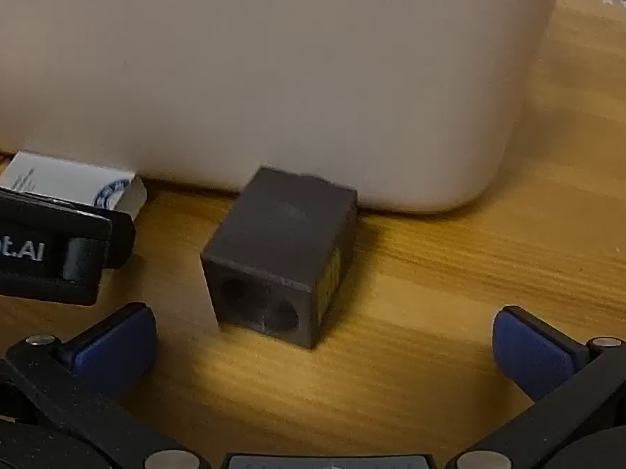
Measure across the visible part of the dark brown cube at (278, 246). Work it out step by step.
True span ≈ 4.8 cm
Opposite edges: (254, 331), (300, 174)
Apparent span = √((300 - 254)² + (331 - 174)²) = 164 px
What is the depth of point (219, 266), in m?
0.136
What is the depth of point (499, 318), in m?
0.137
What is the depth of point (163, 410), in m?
0.134
